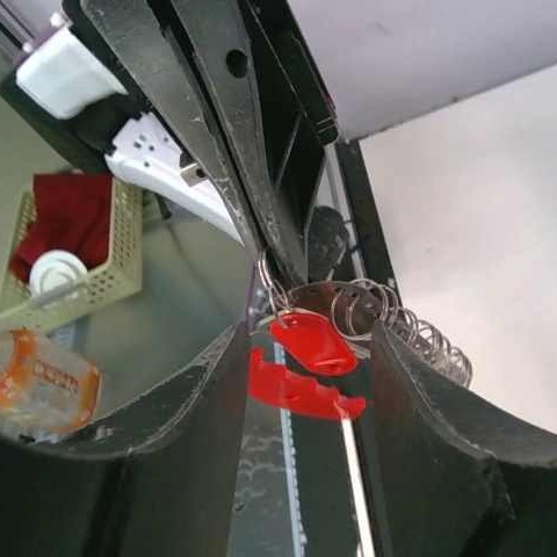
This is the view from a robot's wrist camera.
the bright red strap @ (305, 392) left-right offset = left: 0.2 cm
distance from camera to the bright red strap @ (305, 392) = 22.8 cm
